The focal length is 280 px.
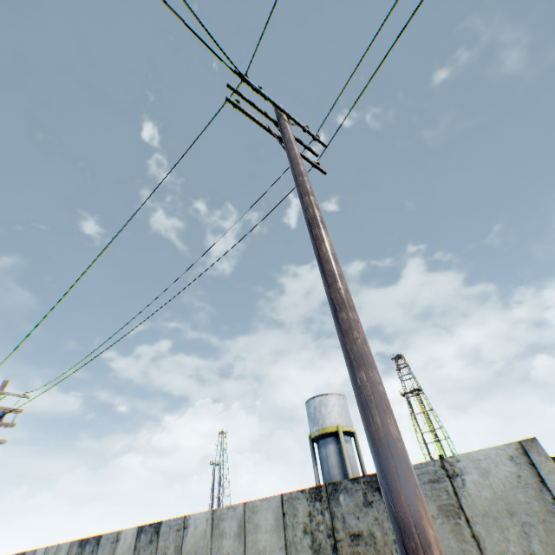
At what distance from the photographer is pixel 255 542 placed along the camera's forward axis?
6289 millimetres

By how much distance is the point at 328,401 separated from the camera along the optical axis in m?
26.0

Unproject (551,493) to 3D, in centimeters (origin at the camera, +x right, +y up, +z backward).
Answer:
(385, -305, -391)

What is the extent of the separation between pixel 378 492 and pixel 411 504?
16.0 feet

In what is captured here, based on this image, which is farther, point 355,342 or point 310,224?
point 310,224

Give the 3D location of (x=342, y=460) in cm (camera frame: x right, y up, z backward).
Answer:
(546, -1529, -2314)

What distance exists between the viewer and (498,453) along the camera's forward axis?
4441mm

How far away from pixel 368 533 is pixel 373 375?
5.13 metres

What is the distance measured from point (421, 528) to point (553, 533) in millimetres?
4392

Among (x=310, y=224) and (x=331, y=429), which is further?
(x=331, y=429)

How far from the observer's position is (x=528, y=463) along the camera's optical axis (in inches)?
165

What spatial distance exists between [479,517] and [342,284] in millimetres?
4715

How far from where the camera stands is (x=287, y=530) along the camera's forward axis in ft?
19.6

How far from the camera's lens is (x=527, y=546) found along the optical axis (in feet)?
12.5

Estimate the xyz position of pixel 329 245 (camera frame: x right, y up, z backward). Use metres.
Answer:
(0.53, 0.33, -2.87)

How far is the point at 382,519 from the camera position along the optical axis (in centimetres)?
499

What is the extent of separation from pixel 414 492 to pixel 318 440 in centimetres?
2727

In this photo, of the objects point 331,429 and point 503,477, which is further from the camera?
point 331,429

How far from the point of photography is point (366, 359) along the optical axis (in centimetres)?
201

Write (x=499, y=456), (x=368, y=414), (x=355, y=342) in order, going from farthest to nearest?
(x=499, y=456), (x=355, y=342), (x=368, y=414)

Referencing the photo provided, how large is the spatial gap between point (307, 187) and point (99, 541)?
14101 millimetres

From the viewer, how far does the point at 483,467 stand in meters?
4.47

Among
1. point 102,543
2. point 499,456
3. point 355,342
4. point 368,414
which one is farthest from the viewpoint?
point 102,543
